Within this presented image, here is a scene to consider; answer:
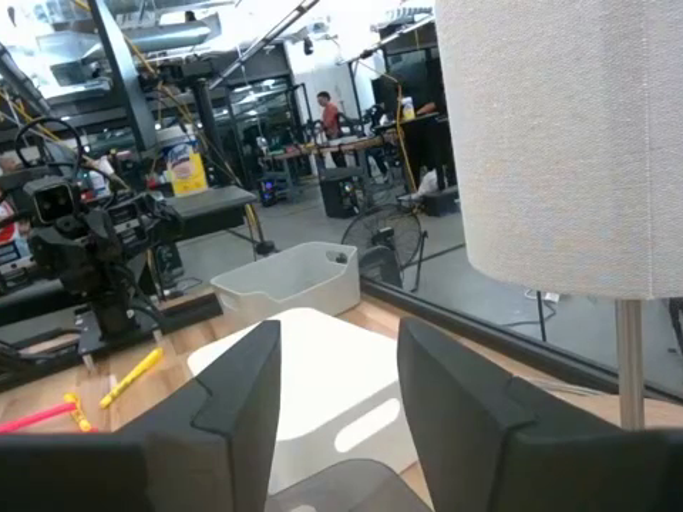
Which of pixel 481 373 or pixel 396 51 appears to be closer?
pixel 481 373

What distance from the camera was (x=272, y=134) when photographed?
537.5 centimetres

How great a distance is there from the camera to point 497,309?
257.2cm

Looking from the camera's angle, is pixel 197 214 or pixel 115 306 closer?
pixel 115 306

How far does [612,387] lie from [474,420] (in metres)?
0.393

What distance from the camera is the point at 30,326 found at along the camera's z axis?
3.142ft

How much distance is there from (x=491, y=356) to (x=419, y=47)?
4910 mm

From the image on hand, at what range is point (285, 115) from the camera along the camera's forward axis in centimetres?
533.5

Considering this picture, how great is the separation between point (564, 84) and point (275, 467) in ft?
0.885

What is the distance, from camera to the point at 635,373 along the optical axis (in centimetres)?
26.7

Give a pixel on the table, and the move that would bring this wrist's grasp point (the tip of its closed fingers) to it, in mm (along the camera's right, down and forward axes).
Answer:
[349, 142], offset (73, -1281, 5081)

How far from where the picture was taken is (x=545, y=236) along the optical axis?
0.204 metres

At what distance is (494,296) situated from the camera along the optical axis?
2736 mm

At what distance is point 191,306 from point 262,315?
0.257 m

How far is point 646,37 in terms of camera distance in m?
0.163

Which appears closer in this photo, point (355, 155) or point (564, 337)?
point (564, 337)

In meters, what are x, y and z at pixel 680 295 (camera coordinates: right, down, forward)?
(0.125, 0.014, 0.181)

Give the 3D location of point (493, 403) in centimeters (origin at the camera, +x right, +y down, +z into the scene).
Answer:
(2.2, 2.1, 6.8)
